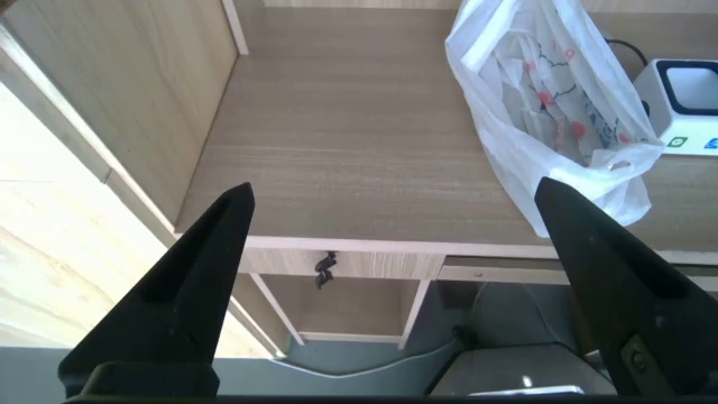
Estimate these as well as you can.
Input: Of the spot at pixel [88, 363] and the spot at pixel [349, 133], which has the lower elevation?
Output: the spot at pixel [349, 133]
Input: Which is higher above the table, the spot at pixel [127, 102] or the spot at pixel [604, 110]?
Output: the spot at pixel [127, 102]
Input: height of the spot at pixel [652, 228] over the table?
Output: 0.0 centimeters
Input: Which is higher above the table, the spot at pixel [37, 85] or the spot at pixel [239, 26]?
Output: the spot at pixel [37, 85]
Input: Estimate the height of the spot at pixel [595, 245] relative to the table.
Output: 28.0 centimeters
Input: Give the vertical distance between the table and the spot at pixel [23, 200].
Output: 8.1 centimeters
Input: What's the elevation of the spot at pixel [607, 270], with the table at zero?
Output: 28.0 centimeters
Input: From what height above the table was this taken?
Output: 36.4 centimeters
